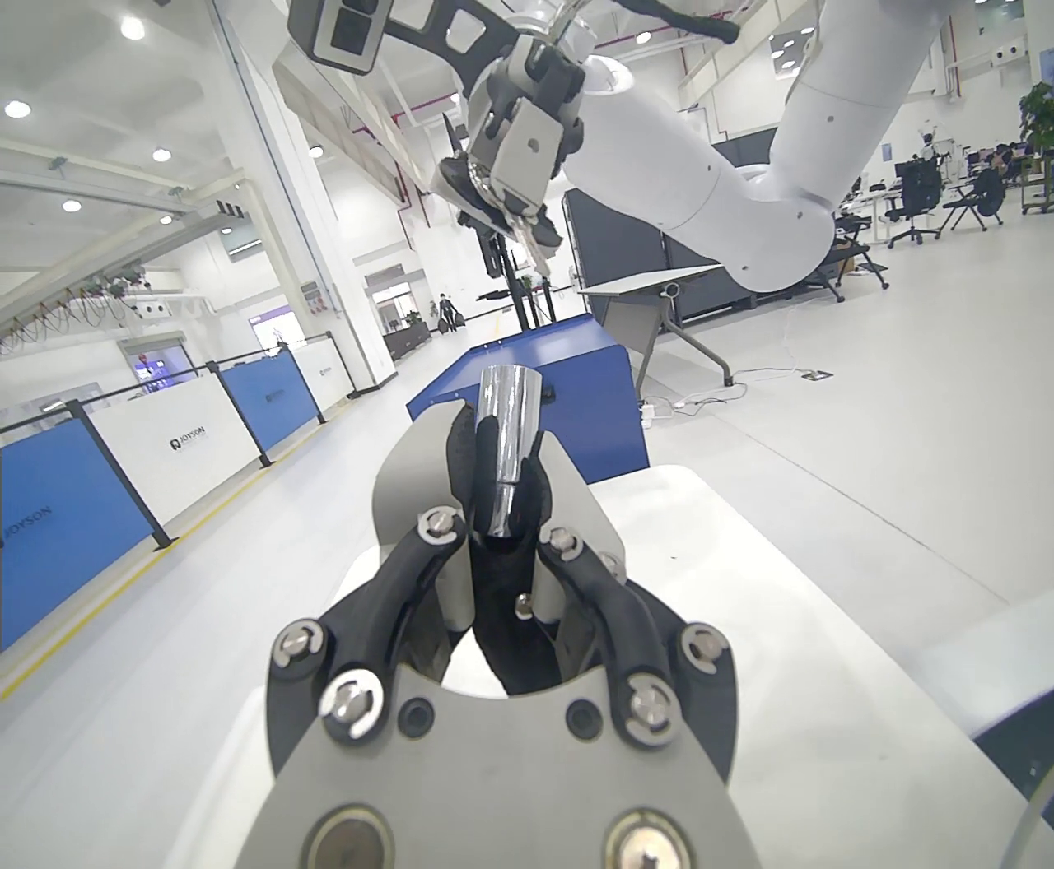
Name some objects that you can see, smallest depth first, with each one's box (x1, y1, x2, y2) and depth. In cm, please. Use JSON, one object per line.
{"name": "white folding table", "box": [166, 467, 1025, 869], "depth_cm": 24.0}
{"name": "blue metal cabinet", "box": [407, 314, 649, 483], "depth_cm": 68.9}
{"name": "white folding table", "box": [579, 264, 733, 399], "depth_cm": 252.1}
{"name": "white barrier panel", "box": [91, 372, 259, 523], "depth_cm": 319.4}
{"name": "blue barrier panel", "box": [222, 351, 316, 450], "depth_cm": 456.9}
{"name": "white barrier panel", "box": [291, 338, 353, 411], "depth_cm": 585.6}

